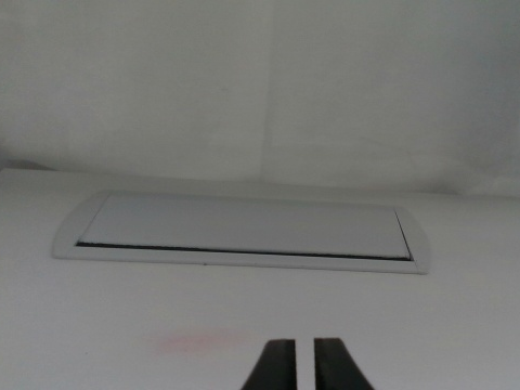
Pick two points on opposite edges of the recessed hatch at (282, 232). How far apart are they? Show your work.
Real size ≈ 33.7 cm
Edges: (64, 224), (422, 238)
Size in the image = sqrt((422 - 64)^2 + (238 - 224)^2) = 358 px
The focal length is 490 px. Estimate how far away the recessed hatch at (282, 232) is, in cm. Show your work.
Distance from the camera = focal length * real size / size in the image = 490 * 33.7 / 358 = 46.1 cm
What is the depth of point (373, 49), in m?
0.49
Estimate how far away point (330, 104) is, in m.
0.52
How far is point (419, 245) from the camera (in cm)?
47.3
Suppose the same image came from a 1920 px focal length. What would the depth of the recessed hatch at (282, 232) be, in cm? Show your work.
Distance from the camera = focal length * real size / size in the image = 1920 * 33.7 / 358 = 180.7 cm
